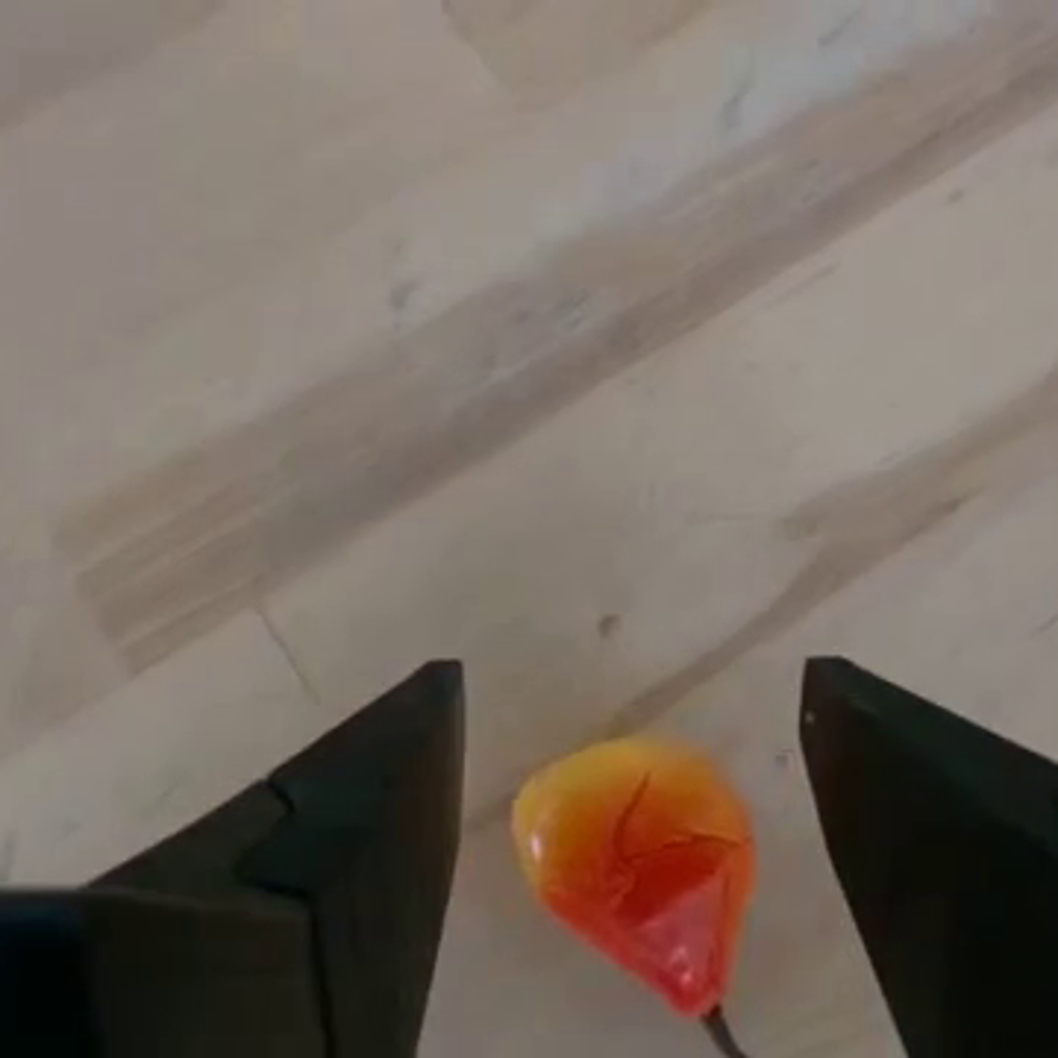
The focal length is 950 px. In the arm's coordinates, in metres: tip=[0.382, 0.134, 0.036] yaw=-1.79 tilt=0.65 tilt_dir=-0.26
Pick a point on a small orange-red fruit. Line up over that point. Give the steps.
Small orange-red fruit: at (636, 859)
Going straight down, the gripper lands at: (601, 722)
Offset right in the image: about 0.001 m
Offset up in the image: about -0.018 m
Image right, in the arm's axes = (cos(yaw), sin(yaw)) = (cos(-1.79), sin(-1.79)) = (-0.217, -0.976)
Image up, in the arm's axes = (-sin(yaw), cos(yaw)) = (0.976, -0.217)
Move = offset right * image right + offset up * image up = 0.001 * (-0.217, -0.976) + (-0.018) * (0.976, -0.217) = (-0.018, 0.003) m
Target = tip + move = (0.382, 0.134) + (-0.018, 0.003) = (0.364, 0.137) m
Distance to move = sqrt((-0.018)^2 + 0.003^2) = 0.018 m
Lined up already (within 0.02 m)? 0.018 < 0.02, so yes
